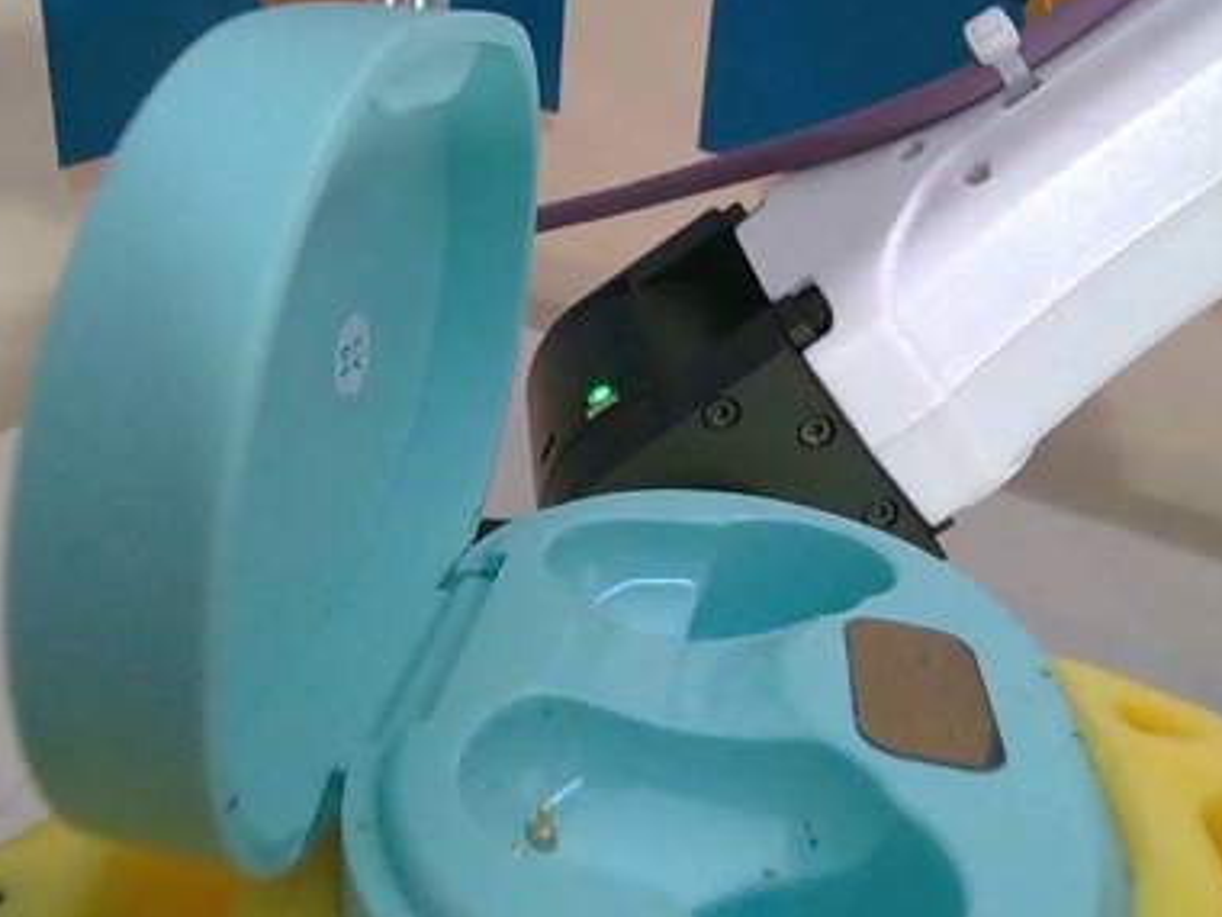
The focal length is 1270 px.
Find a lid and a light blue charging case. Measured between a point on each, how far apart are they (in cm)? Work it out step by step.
Lid: at (262, 223), depth ≈ 5.1 cm
Light blue charging case: at (641, 773), depth ≈ 6.8 cm
Difference in the image plane ≈ 3.3 cm
Depth difference = 6.8 - 5.1 = 1.7 cm
Distance = √(difference in the image plane² + depth difference²) = √(3.3² + 1.7²) = 3.7 cm
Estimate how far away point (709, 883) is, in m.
0.066
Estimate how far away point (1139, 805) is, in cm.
6.7
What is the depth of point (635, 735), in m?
0.069
